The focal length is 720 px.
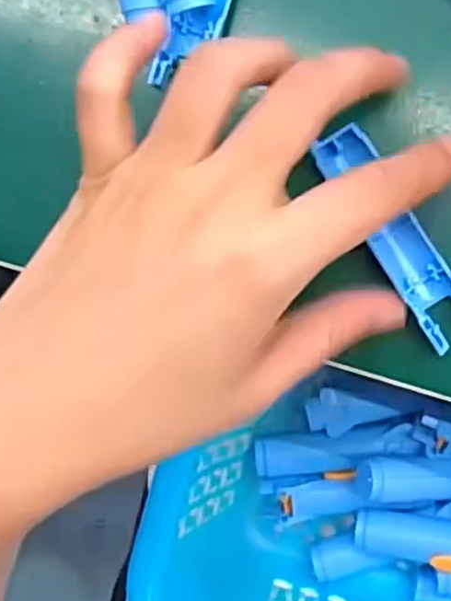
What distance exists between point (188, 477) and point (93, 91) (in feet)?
0.504

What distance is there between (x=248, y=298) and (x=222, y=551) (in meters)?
0.177

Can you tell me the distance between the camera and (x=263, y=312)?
0.603 ft

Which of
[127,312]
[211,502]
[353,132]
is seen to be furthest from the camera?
[211,502]

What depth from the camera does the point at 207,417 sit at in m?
0.193

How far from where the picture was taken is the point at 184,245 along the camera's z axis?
182 millimetres

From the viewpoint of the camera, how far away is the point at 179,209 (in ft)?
0.606

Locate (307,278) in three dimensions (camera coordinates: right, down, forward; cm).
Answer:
(2.2, -0.6, 18.7)

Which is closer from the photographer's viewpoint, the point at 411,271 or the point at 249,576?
the point at 411,271

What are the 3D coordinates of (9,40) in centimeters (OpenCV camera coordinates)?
(-8.0, -9.7, 26.9)

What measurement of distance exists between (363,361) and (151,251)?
89mm

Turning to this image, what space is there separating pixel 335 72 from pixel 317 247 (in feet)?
0.160

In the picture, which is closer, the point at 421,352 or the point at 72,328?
the point at 72,328

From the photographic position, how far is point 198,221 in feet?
0.601

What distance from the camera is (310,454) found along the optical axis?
0.326 metres

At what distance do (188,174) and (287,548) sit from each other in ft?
0.716

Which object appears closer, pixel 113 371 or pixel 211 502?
pixel 113 371

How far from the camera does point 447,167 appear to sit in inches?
8.18

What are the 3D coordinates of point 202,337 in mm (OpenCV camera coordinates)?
(-6, 9, 182)

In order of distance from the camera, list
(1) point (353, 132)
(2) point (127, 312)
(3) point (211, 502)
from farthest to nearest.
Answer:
(3) point (211, 502) > (1) point (353, 132) > (2) point (127, 312)

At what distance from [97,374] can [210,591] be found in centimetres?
15.6

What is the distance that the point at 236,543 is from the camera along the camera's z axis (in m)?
0.330

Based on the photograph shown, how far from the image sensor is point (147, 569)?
0.899ft
